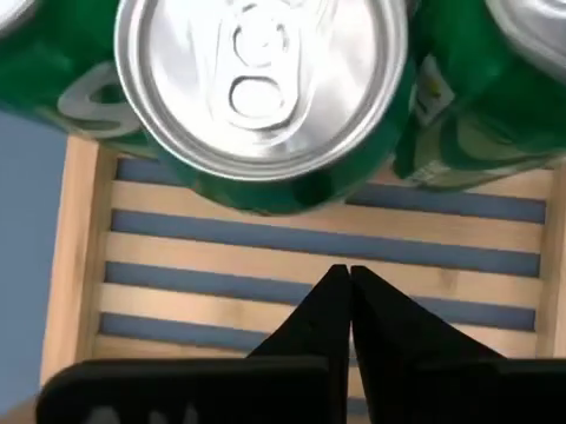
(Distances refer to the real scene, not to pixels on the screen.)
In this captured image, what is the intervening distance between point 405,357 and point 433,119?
0.070m

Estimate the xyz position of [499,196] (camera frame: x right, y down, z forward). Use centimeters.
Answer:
(10.8, -0.8, 18.2)

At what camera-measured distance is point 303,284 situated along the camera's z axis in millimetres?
194

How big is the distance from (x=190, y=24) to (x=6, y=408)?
23.3cm

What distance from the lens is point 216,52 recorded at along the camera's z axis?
0.074 meters

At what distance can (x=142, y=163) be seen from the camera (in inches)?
8.15

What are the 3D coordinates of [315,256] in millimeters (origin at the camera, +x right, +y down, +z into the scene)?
(17, 22, 194)

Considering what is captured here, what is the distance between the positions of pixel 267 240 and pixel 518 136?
0.134m

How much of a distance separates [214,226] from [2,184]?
0.121 metres

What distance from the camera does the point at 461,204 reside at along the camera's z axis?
184 mm

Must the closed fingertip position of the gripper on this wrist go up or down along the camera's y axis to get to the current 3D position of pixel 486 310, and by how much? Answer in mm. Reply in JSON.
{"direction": "down", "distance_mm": 29}

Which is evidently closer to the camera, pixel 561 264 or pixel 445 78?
pixel 445 78

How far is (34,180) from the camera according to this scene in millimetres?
217

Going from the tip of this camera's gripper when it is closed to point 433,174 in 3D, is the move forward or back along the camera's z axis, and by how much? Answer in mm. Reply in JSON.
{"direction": "forward", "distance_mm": 32}

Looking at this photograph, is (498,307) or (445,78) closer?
(445,78)

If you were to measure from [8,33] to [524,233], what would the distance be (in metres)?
0.206

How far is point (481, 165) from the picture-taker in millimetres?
111

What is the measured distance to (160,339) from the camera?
0.667ft

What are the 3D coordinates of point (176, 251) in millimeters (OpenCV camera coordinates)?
(-55, 21, 204)

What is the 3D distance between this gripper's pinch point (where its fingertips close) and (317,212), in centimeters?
8.7

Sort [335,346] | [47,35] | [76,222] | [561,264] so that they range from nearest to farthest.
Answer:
1. [335,346]
2. [47,35]
3. [561,264]
4. [76,222]

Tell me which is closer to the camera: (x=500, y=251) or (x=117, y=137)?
(x=117, y=137)

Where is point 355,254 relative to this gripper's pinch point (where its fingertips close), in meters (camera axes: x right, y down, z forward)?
(0.018, 0.002, 0.083)

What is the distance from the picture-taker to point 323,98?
2.82 inches

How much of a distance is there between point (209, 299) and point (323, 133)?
0.485ft

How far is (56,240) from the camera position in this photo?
0.196 m

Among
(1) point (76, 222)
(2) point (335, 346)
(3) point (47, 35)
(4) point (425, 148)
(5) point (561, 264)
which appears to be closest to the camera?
(2) point (335, 346)
